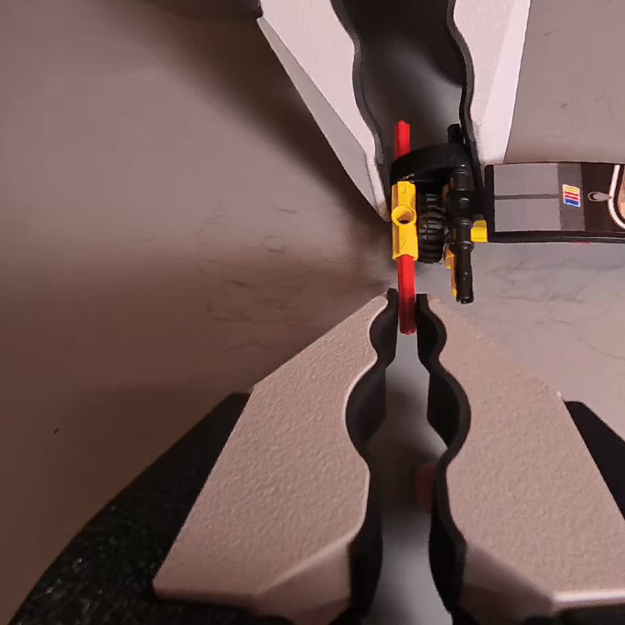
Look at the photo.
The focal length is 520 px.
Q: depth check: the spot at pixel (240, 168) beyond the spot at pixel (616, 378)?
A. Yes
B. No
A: A
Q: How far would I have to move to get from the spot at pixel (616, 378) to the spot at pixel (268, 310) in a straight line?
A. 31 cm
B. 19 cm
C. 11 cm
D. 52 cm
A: C
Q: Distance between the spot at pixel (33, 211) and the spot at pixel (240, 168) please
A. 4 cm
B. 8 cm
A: B
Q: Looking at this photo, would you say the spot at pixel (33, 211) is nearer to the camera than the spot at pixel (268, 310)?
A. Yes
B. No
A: B
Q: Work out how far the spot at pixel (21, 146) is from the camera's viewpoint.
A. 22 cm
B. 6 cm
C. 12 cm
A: A
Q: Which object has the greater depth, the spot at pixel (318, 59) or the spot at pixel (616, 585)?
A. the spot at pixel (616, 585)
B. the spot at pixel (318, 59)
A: B
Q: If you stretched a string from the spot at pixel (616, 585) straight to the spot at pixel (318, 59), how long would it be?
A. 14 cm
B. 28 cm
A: A
